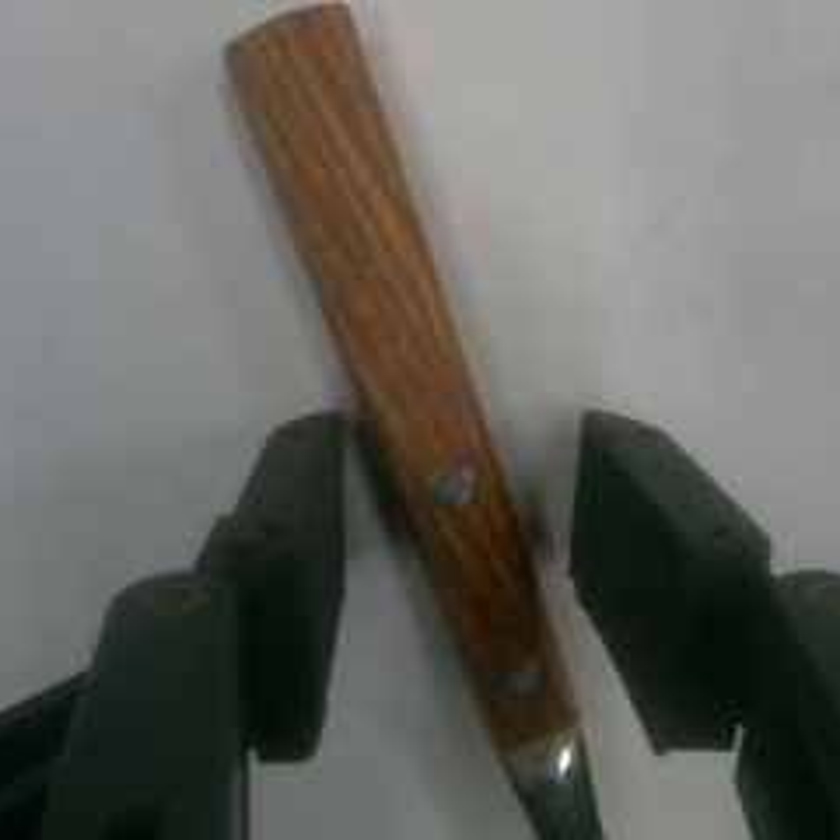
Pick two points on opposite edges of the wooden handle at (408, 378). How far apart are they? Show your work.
Real span ≈ 1.3 cm
Opposite edges: (359, 395), (465, 359)
Span in the image = √((465 − 359)² + (395 − 359)²) = 112 px
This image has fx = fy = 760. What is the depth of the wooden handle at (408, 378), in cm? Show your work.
Distance = focal length × real span ÷ span in the image = 760 × 1.3 ÷ 112 = 8.8 cm
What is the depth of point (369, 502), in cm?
11.1
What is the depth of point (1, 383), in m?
0.107
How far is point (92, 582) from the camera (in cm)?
11.2
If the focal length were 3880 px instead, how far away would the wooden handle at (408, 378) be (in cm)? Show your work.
Distance = focal length × real span ÷ span in the image = 3880 × 1.3 ÷ 112 = 45.0 cm
